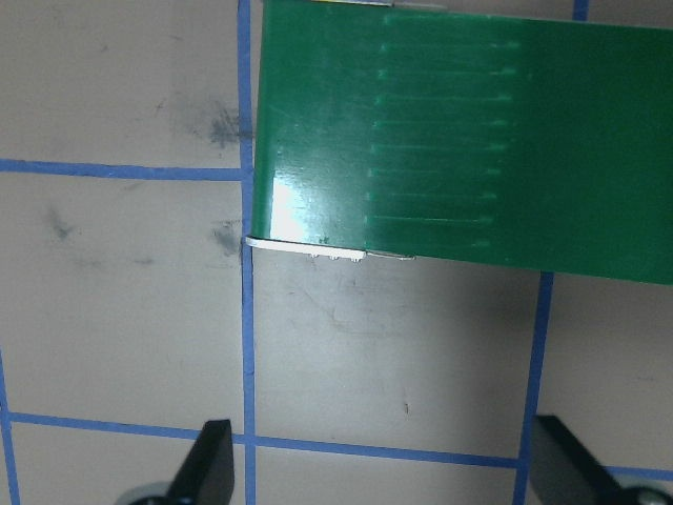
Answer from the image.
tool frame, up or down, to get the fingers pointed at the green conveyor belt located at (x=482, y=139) up
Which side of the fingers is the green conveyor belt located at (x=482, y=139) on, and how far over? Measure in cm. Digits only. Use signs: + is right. 7.6
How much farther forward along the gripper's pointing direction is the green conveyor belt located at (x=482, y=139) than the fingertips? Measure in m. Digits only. 0.154
